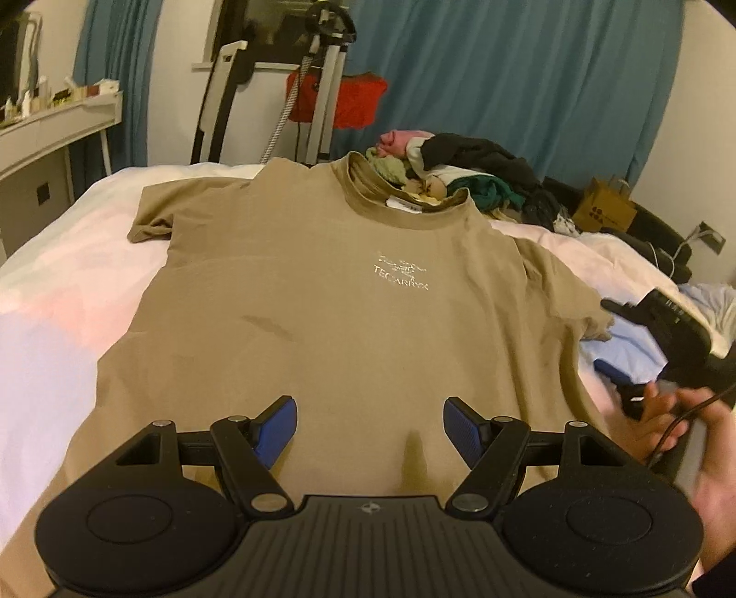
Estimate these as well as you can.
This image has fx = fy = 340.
Compare the depth of the point at 155,106 and the point at 290,276; which is closer to the camera? Answer: That would be the point at 290,276.
Say the depth of the point at 504,155. Answer: The point at 504,155 sits about 1.12 m away.
i need the depth for the point at 339,132 Answer: Depth: 1.31 m.
Camera distance of the point at 634,396? Answer: The point at 634,396 sits about 0.29 m away.
distance from camera to the point at 586,225? Answer: 1.41 m, roughly.
